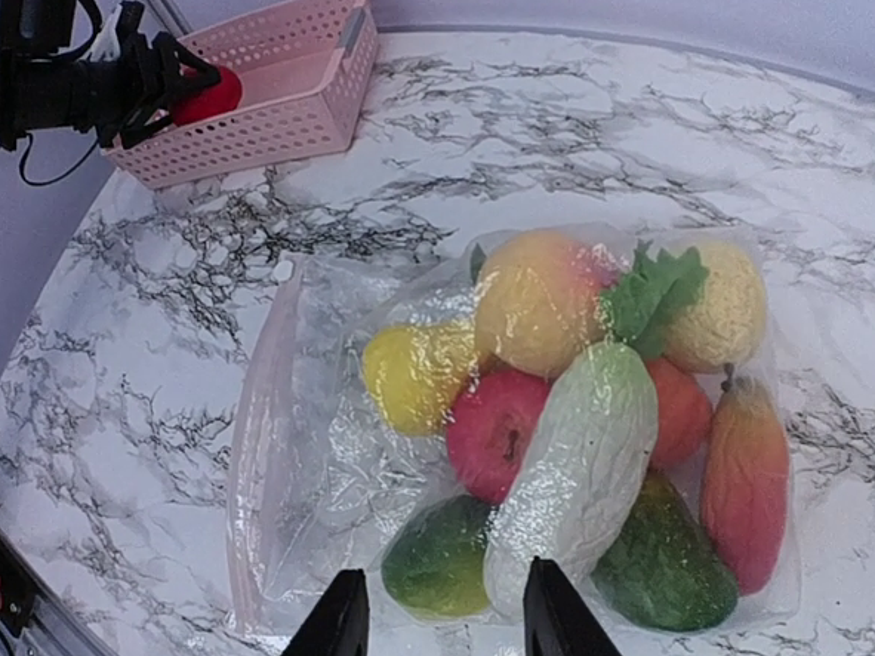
Is the red apple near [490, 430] farther than 0.12 m from the gripper's fingertips by straight-line distance?
A) Yes
B) No
A
Is the claw currently positioned left of the yellow pear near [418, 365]?
A) No
B) Yes
A
Is 0.098 m of forward travel enough to carry the fingertips beyond the point where they line up with the yellow pear?
A) Yes
B) No
B
